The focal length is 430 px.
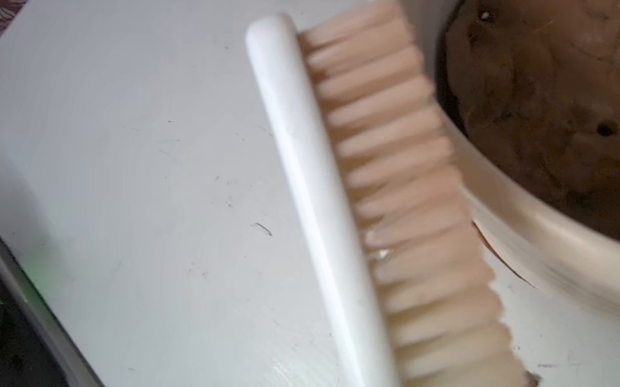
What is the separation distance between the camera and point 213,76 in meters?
0.388

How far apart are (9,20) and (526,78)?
64.2 cm

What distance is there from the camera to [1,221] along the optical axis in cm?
45.9

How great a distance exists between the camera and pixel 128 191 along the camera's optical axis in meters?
0.396

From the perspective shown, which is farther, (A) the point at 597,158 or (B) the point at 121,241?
(B) the point at 121,241

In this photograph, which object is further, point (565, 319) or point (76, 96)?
point (76, 96)

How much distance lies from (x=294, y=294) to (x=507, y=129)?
0.619 ft

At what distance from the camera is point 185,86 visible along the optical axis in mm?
400

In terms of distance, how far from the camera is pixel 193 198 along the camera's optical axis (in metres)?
0.363

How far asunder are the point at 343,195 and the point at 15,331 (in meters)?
0.407

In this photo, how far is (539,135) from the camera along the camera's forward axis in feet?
0.489

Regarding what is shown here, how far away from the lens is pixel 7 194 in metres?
0.466

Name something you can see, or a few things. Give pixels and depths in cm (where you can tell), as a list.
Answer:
- white table [182,161]: 37.9 cm
- ceramic pot [613,286]
- brush [348,228]: 7.6 cm

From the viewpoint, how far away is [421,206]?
0.078 metres

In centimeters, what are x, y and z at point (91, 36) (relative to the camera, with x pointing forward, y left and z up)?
(47.8, 20.4, 14.1)

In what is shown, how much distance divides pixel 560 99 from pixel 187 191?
28.9 centimetres

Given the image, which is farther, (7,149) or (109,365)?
(7,149)

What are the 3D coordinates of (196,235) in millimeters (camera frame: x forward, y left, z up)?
(351, 81, -31)
